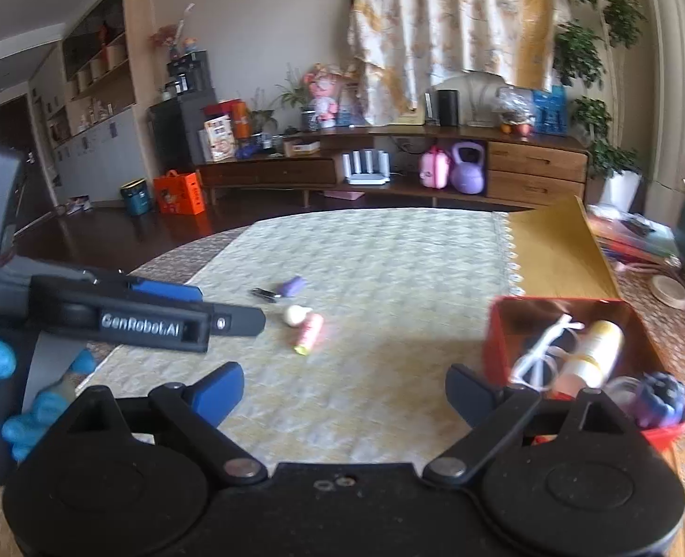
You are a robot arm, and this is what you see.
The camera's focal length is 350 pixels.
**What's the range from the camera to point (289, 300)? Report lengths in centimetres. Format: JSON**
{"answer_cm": 49.9}

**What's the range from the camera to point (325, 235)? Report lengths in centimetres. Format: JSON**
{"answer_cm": 66.5}

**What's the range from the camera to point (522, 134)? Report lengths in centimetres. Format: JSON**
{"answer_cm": 149.8}

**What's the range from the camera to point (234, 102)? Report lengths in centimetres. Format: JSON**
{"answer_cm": 226.3}

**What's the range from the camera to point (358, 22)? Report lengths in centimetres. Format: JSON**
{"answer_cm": 154.1}

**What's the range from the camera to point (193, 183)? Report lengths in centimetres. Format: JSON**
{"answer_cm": 235.0}

